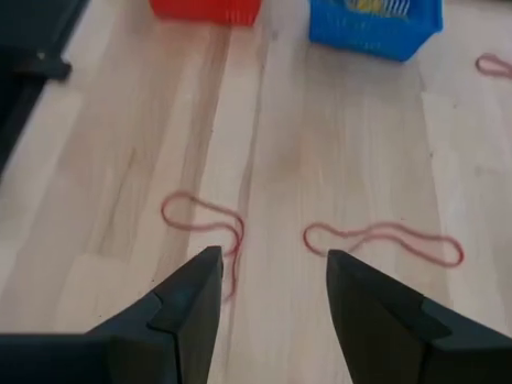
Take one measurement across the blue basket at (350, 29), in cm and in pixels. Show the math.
Real size ≈ 14.0 cm
Edges: (309, 30), (438, 30)
Size in the image = 438 - 309 = 129 px
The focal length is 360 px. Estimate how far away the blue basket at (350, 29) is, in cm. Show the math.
Distance = focal length × real size / size in the image = 360 × 14.0 / 129 = 39.1 cm
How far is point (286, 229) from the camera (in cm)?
32.9
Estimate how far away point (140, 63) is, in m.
0.407
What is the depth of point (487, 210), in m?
0.355
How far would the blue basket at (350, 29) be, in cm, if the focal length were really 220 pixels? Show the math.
Distance = focal length × real size / size in the image = 220 × 14.0 / 129 = 23.9 cm
